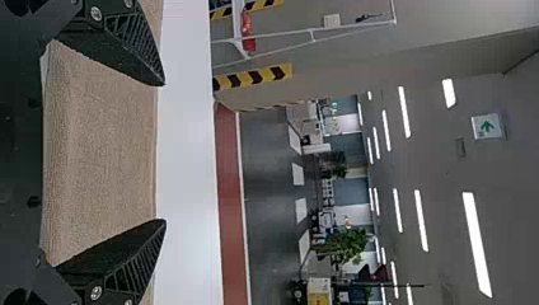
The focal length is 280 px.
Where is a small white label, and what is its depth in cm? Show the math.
Pixel: (487, 125)
Endpoints: (487, 115), (488, 138)
Size in pixels = sqrt((488 - 487)^2 + (138 - 115)^2) = 23 px
Real size: about 22.4 cm
Distance = focal length * real size / size in pixels = 280 * 22.4 / 23 = 272.7 cm
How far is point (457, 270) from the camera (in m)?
4.234
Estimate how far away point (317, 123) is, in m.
9.082
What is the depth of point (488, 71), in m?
2.508
